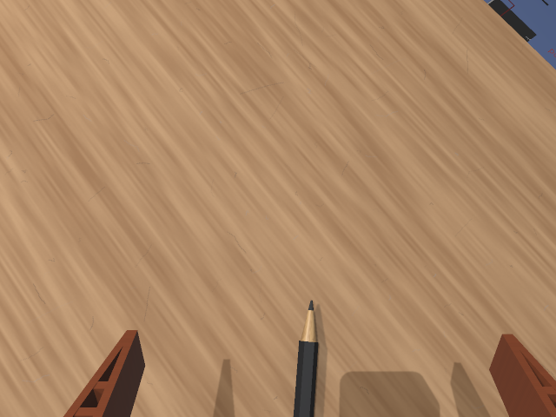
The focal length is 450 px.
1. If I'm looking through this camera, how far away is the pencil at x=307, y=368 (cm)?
20.6 centimeters
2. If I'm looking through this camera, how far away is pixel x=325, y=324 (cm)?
22.0 centimeters
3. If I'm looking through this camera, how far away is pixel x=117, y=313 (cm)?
21.8 centimeters
